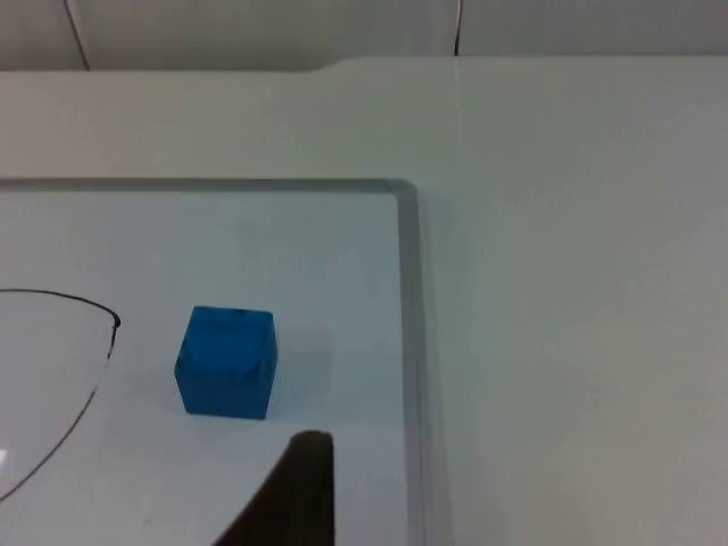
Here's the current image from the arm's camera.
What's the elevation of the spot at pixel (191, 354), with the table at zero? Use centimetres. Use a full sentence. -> Relative to the table, the height of the spot at pixel (191, 354) is 5.2 centimetres.
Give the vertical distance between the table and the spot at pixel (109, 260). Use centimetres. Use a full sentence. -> Relative to the table, the height of the spot at pixel (109, 260) is 0.0 centimetres.
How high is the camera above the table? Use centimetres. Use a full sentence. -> The lens's height over the table is 38.5 centimetres.
